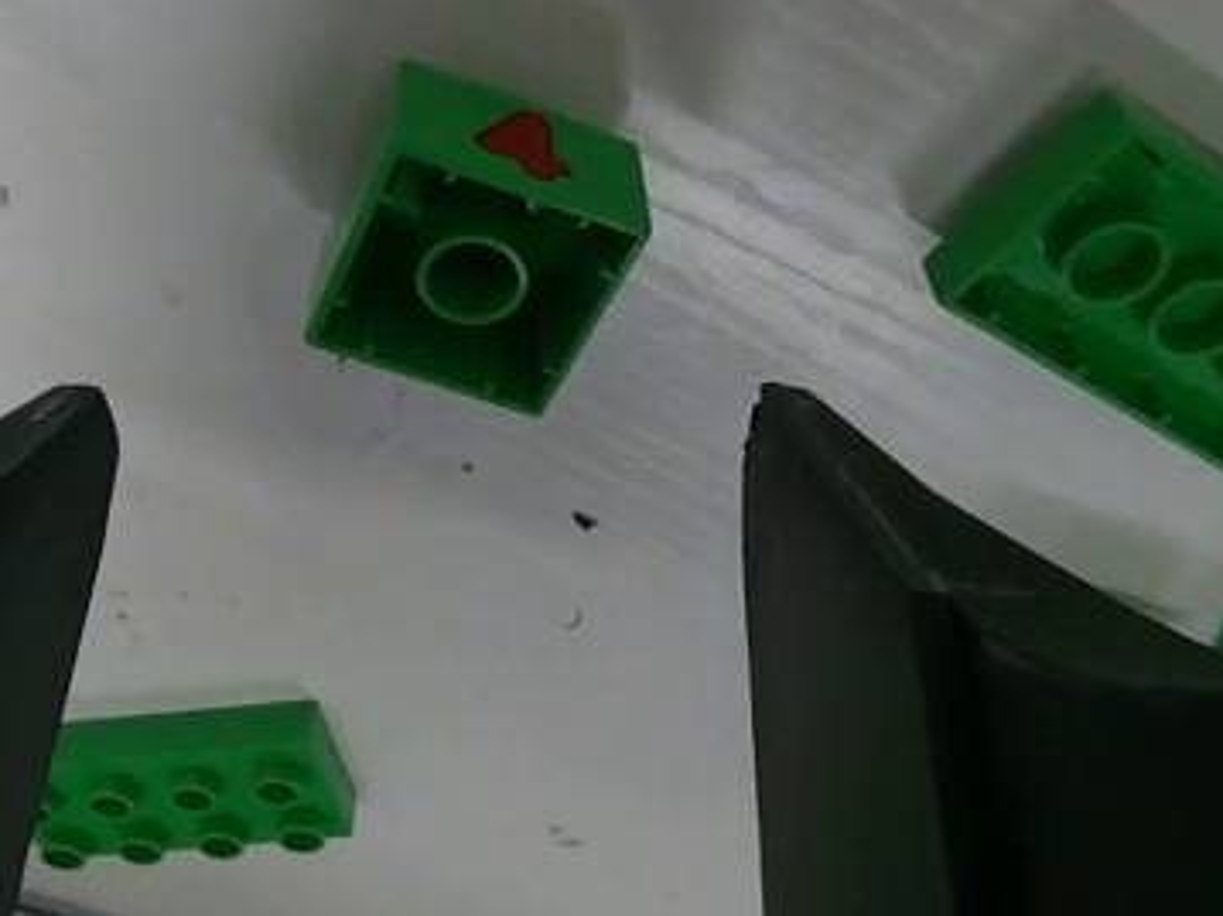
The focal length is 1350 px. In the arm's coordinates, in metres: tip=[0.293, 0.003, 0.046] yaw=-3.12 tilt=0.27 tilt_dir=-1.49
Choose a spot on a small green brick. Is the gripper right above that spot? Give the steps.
Small green brick: at (479, 237)
Where the gripper would land: (386, 339)
Error right in the image ≈ 0.011 m
Error up in the image ≈ 0.015 m
Image right, in the arm's axes = (cos(yaw), sin(yaw)) = (cos(-3.12), sin(-3.12)) = (-1.000, -0.022)
Image up, in the arm's axes = (-sin(yaw), cos(yaw)) = (0.022, -1.000)
Move = error right × image right + error up × image up = 0.011 × (-1.000, -0.022) + 0.015 × (0.022, -1.000) = (-0.011, -0.015) m
Goal = tip + move = (0.293, 0.003) + (-0.011, -0.015) = (0.282, -0.012) m
Length of the move = √((-0.011)² + (-0.015)²) = 0.019 m
Lined up (within 0.02 m)? 0.019 < 0.02, so yes
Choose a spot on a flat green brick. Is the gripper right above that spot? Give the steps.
Flat green brick: at (199, 780)
Where the gripper would land: (386, 339)
Error right in the image ≈ -0.035 m
Error up in the image ≈ -0.113 m
Image right, in the arm's axes = (cos(yaw), sin(yaw)) = (cos(-3.12), sin(-3.12)) = (-1.000, -0.022)
Image up, in the arm's axes = (-sin(yaw), cos(yaw)) = (0.022, -1.000)
Move = error right × image right + error up × image up = -0.035 × (-1.000, -0.022) + (-0.113) × (0.022, -1.000) = (0.033, 0.114) m
Goal = tip + move = (0.293, 0.003) + (0.033, 0.114) = (0.326, 0.117) m
Length of the move = √(0.033² + 0.114²) = 0.119 m
Lined up (within 0.02 m)? 0.119 ≥ 0.02, so no
